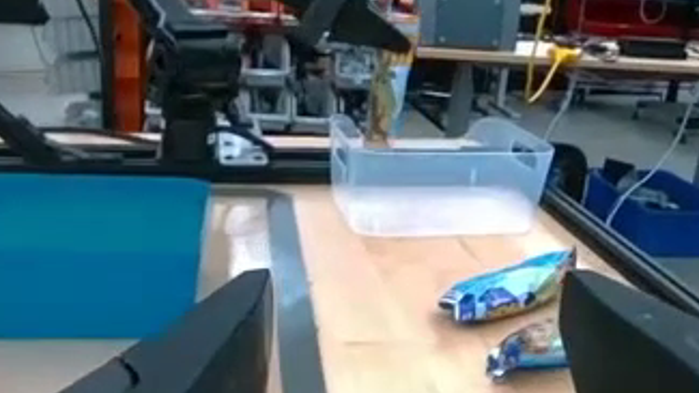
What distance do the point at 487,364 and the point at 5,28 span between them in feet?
12.587

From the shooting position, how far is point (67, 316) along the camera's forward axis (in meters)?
0.431

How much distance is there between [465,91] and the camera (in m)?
2.685

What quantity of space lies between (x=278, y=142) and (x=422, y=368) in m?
0.482

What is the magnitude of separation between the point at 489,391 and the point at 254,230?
276 millimetres

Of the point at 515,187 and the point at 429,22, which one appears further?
the point at 429,22

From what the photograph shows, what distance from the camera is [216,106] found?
0.713 metres

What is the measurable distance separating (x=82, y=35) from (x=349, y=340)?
2504mm

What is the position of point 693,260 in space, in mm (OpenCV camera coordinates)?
(1372, 256, 2779)

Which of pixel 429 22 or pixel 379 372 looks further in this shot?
pixel 429 22

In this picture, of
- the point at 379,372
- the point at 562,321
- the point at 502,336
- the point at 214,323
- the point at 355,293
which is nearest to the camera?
the point at 214,323

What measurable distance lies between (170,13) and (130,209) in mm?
244

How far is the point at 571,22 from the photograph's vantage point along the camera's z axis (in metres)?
4.309

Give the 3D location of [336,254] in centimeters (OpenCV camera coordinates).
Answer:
(-1.1, 4.8, 58.8)

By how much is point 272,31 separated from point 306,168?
1.704 meters

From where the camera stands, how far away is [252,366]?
9.1 centimetres

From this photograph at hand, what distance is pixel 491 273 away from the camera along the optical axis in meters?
0.526

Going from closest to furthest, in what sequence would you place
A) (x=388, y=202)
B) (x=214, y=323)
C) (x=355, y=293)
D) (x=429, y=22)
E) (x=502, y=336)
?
(x=214, y=323) → (x=502, y=336) → (x=355, y=293) → (x=388, y=202) → (x=429, y=22)

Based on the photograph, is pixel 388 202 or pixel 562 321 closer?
pixel 562 321

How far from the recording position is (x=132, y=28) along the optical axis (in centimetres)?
252.4

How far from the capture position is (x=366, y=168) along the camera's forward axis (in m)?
0.612

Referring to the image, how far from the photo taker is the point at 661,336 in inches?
3.20

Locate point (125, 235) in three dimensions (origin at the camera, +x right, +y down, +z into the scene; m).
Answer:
(-0.169, 0.029, 0.530)
